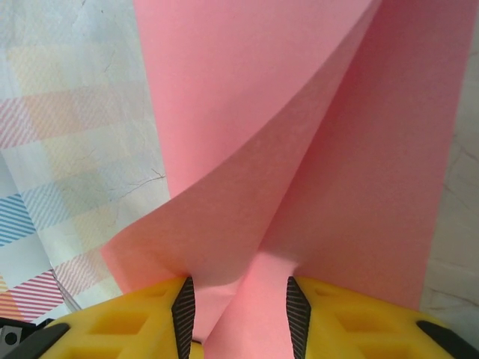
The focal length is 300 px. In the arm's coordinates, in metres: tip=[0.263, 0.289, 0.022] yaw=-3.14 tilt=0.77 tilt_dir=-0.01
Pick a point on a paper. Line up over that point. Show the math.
Paper: pixel (299, 149)
Going straight down, the gripper lands at: (264, 271)
Error right in the image ≈ 0.010 m
Error up in the image ≈ 0.047 m
Image right, in the arm's axes = (cos(yaw), sin(yaw)) = (cos(-3.14), sin(-3.14)) = (-1.000, -0.002)
Image up, in the arm's axes = (-sin(yaw), cos(yaw)) = (0.002, -1.000)
Move = error right · image right + error up · image up = 0.010 · (-1.000, -0.002) + 0.047 · (0.002, -1.000) = (-0.010, -0.047) m
New position = tip + move = (0.263, 0.289) + (-0.010, -0.047) = (0.253, 0.242) m
Distance to move = √((-0.010)² + (-0.047)²) = 0.048 m
Lined up already (within 0.02 m)? 0.048 ≥ 0.02, so no
